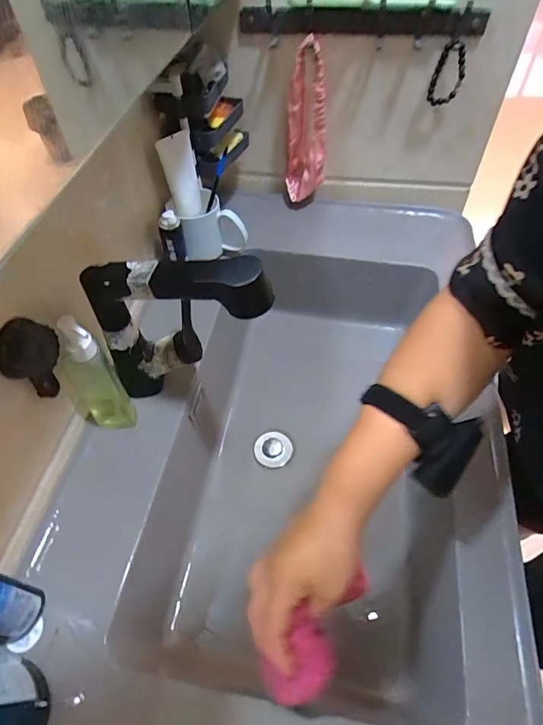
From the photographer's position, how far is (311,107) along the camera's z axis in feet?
2.139

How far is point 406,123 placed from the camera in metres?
0.680

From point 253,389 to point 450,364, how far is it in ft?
1.492

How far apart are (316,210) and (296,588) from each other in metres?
0.630

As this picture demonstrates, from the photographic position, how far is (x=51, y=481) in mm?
484

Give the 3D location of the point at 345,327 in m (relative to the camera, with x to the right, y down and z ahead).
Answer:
(0.136, -0.065, 0.798)

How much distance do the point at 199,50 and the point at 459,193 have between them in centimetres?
47.8

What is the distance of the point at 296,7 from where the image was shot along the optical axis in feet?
1.801

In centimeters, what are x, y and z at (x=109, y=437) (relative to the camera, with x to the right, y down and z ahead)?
(-19.9, 9.2, 53.5)

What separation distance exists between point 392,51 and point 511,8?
0.476 ft

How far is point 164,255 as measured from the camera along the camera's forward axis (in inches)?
27.14

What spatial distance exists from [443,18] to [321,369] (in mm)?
532

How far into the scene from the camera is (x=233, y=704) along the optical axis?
380mm

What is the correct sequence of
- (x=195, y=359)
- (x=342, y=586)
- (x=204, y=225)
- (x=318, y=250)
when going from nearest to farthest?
1. (x=342, y=586)
2. (x=195, y=359)
3. (x=204, y=225)
4. (x=318, y=250)

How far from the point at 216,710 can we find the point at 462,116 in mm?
796

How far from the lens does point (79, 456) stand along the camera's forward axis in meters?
0.515

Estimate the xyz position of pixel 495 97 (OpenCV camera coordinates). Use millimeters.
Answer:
(326, -386, 634)

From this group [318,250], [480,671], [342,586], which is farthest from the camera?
[318,250]

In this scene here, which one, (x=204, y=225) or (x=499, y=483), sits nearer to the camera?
(x=499, y=483)

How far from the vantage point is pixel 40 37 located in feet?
2.309

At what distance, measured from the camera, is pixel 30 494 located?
0.461m

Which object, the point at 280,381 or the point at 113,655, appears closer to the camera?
the point at 113,655
